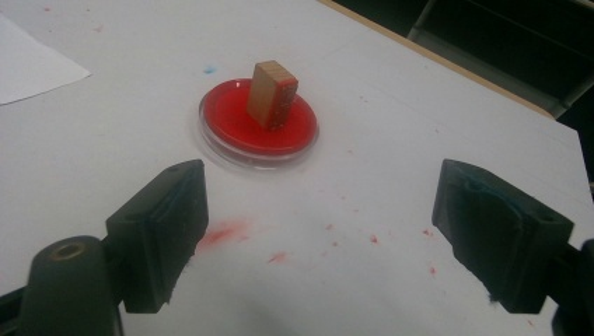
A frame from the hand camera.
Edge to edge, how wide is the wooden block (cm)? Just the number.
2.7
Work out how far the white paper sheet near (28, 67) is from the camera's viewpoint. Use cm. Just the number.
19.5
